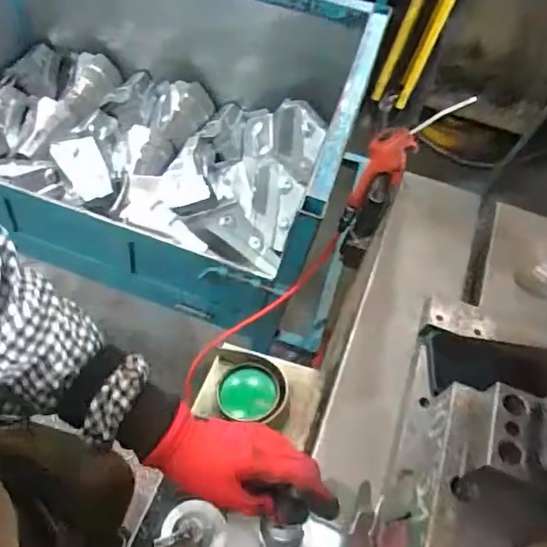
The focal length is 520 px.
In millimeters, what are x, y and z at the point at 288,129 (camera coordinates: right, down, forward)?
(28, -368, 1367)

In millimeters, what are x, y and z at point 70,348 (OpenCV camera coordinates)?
(-153, 56, 369)

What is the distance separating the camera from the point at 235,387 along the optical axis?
2.073 feet

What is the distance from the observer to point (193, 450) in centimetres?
39.6

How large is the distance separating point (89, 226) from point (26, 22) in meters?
0.79

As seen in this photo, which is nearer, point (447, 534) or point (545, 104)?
point (447, 534)

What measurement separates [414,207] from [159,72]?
991 millimetres

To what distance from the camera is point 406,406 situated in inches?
23.17

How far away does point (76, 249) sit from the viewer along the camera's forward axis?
42.54 inches

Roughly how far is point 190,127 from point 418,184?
0.76 metres

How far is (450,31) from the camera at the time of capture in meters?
2.47

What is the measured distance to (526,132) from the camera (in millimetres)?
2398

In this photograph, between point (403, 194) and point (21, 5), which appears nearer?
point (403, 194)

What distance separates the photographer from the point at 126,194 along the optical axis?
1.08 metres

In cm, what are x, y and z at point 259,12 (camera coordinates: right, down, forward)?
(-4.0, -60.2, 122.6)

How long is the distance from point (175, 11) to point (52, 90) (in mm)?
375

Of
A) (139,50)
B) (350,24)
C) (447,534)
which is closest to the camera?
(447,534)

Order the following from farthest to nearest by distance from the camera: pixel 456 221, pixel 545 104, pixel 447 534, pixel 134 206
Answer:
pixel 545 104
pixel 134 206
pixel 456 221
pixel 447 534

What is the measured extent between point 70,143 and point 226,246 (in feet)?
1.44

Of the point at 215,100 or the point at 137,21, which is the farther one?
the point at 215,100

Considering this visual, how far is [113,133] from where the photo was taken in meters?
1.27

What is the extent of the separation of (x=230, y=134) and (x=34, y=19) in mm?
644

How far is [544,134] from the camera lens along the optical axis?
2640mm
